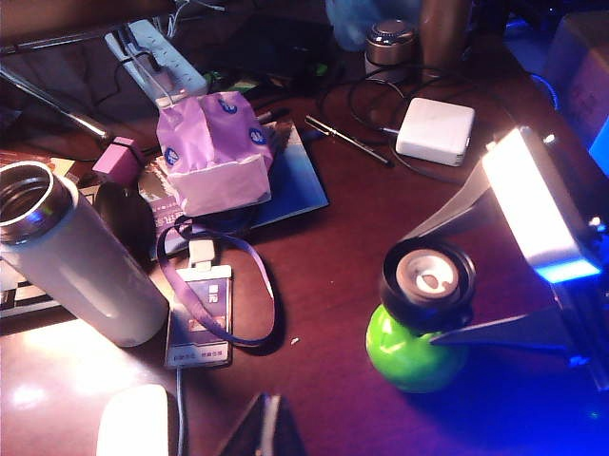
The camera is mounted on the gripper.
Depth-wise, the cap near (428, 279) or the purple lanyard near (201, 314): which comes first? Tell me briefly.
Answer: It's the cap.
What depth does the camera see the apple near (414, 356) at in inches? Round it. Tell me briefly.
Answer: 13 in, roughly.
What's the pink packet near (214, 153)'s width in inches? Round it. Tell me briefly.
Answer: I'd estimate 5 in.
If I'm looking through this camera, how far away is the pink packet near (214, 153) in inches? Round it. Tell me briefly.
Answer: That's 17 in.
